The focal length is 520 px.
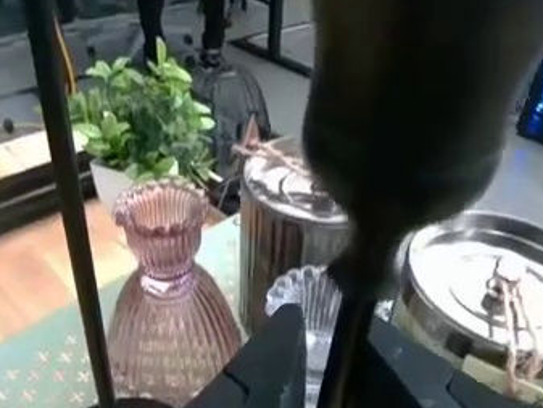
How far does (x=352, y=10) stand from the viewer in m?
0.062

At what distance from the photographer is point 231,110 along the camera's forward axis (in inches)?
74.39

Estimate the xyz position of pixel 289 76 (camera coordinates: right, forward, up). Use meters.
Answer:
(0.109, 3.151, 0.754)

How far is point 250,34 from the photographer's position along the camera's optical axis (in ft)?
11.840

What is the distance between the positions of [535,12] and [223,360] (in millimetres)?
216

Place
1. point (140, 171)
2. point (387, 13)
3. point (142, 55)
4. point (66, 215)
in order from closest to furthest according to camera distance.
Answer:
1. point (387, 13)
2. point (66, 215)
3. point (140, 171)
4. point (142, 55)

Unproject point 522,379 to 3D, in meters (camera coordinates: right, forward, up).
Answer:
(0.077, 0.153, -0.053)

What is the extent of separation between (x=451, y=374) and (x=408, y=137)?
0.034 m

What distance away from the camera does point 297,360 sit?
0.078 metres

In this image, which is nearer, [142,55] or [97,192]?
[97,192]

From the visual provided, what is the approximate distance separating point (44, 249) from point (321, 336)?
425 mm

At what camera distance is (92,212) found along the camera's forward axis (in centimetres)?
57.3

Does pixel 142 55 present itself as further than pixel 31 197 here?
Yes

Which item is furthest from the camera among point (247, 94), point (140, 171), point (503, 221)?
point (247, 94)

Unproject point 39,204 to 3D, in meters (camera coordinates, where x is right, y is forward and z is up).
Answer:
(-0.251, 0.568, 0.000)

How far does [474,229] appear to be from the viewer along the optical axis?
0.205 metres

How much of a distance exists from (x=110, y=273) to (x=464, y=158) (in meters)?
0.470

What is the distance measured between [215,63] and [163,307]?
2985 millimetres

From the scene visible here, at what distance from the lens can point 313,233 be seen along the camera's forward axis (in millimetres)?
211

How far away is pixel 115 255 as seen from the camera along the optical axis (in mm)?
516

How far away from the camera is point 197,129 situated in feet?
1.730

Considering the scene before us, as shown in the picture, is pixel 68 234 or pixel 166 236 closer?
pixel 68 234

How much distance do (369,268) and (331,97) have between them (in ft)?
0.087
